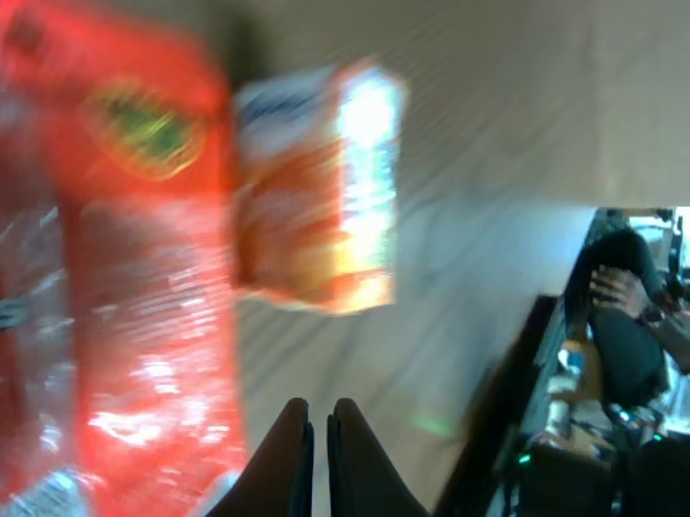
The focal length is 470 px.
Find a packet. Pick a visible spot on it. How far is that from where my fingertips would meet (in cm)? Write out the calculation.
Where the fingertips would meet: at (310, 424), depth: about 9.5 cm
Packet: at (319, 115), depth: about 14.0 cm
Ahead = object depth - fingertip depth = 14.0 - 9.5 = 4.5 cm
Right of the fingertips: about 0.2 cm
Down from the fingertips: about -7.7 cm
Distance = sqrt(ahead^2 + right^2 + down^2) = sqrt(4.5^2 + 0.2^2 + (-7.7)^2) = 8.9 cm
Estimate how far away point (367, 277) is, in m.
0.149
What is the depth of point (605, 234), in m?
1.693
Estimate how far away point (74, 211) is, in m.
0.099
